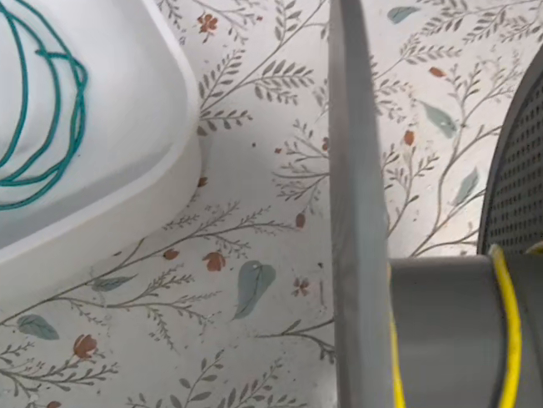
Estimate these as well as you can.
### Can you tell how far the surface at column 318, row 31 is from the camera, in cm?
38.2cm.

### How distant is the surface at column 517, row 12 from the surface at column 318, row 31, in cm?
About 13.8cm apart.

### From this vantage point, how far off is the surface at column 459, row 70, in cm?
Estimated at 36.3cm.

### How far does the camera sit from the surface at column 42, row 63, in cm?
That's 38.1cm.

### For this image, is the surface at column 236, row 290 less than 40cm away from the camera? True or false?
True

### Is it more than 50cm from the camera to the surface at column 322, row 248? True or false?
False

